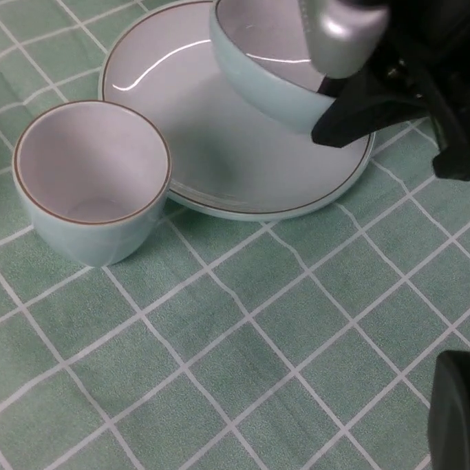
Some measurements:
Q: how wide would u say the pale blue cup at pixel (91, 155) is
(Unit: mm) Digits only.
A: 72
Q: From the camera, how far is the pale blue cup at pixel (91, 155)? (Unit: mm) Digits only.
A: 343
